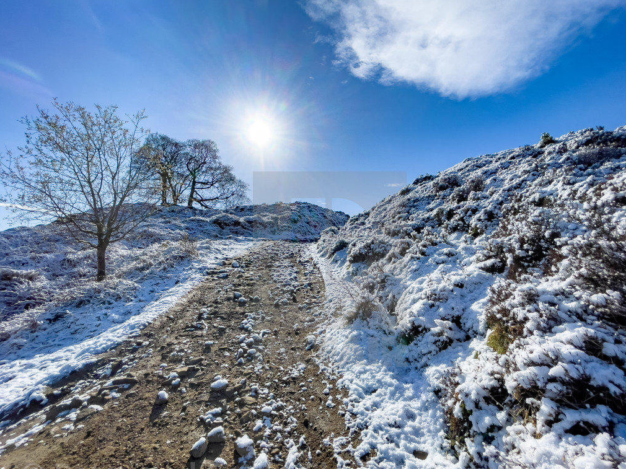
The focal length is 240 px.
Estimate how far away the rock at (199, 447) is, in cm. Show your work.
Edges: (206, 439), (191, 456)
Actual span: about 36.9 cm
Span in the image = sqrt((206 - 191)^2 + (456 - 439)^2) = 23 px
Distance from the camera = focal length * actual span / span in the image = 240 * 36.9 / 23 = 385.0 cm
